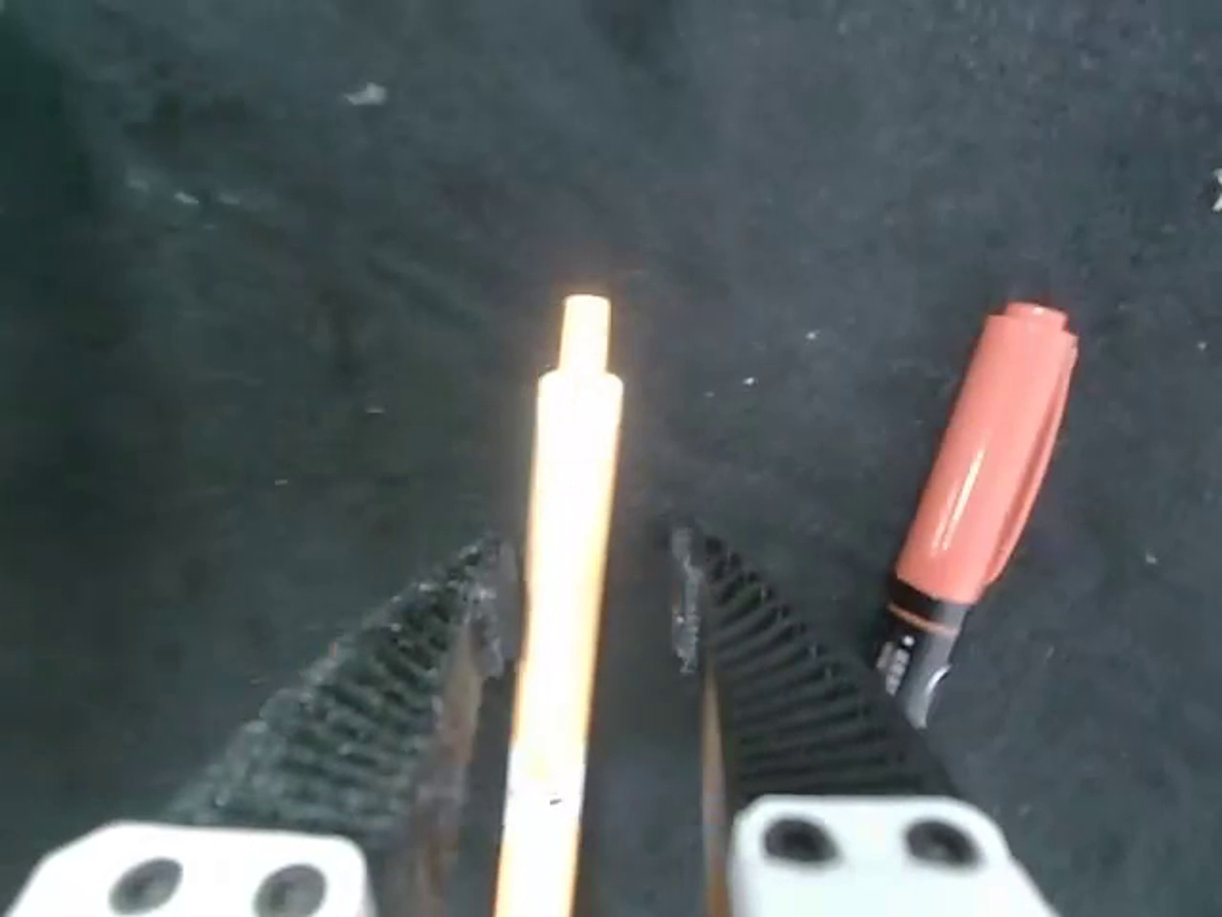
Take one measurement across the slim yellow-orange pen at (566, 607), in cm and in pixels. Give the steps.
True size ≈ 1.1 cm
Edge pixels: (526, 604), (600, 610)
Size in the image = √((600 - 526)² + (610 - 604)²) = 74 px
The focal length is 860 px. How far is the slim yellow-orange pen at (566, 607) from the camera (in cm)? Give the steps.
Depth = focal length × true size / size in the image = 860 × 1.1 / 74 = 12.8 cm
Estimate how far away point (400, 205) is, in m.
0.113
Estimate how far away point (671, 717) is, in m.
0.136
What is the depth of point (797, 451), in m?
0.126
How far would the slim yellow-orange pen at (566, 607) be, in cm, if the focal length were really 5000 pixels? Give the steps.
Depth = focal length × true size / size in the image = 5000 × 1.1 / 74 = 74.3 cm
